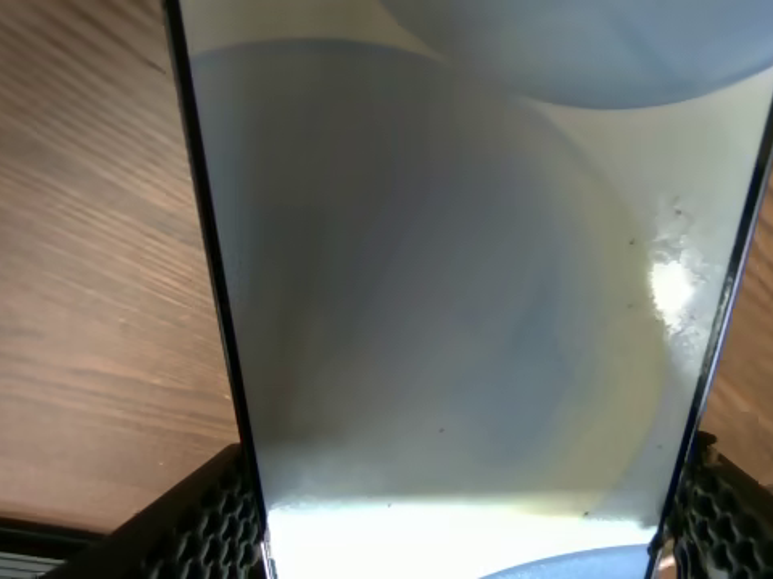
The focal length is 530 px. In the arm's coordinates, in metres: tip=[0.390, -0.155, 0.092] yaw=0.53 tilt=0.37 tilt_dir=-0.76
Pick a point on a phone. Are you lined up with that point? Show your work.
Phone: at (466, 275)
Spot straight below the gripper: (445, 475)
Offset right in the image ≈ 0.004 m
Offset up in the image ≈ 0.042 m
Image right, in the arm's axes = (cos(yaw), sin(yaw)) = (cos(0.53), sin(0.53)) = (0.863, 0.506)
Image up, in the arm's axes = (-sin(yaw), cos(yaw)) = (-0.506, 0.863)
Move = offset right × image right + offset up × image up = 0.004 × (0.863, 0.506) + 0.042 × (-0.506, 0.863) = (-0.018, 0.038) m
Goal = tip + move = (0.390, -0.155) + (-0.018, 0.038) = (0.372, -0.117) m
Distance to move = √((-0.018)² + 0.038²) = 0.042 m
Lined up (within 0.02 m)? 0.042 ≥ 0.02, so no
